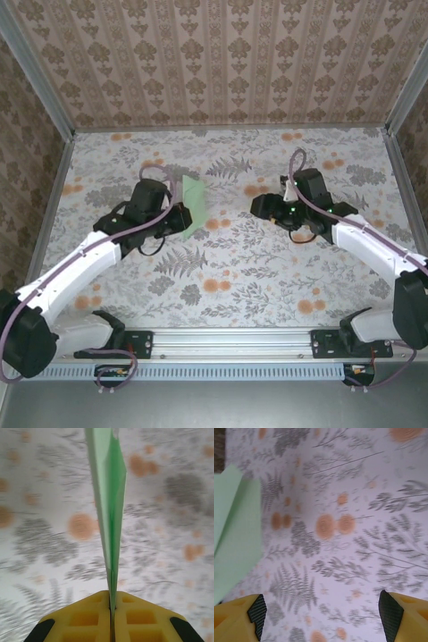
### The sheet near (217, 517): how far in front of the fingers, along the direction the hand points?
Approx. 0.120m

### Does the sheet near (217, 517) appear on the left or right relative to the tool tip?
Left

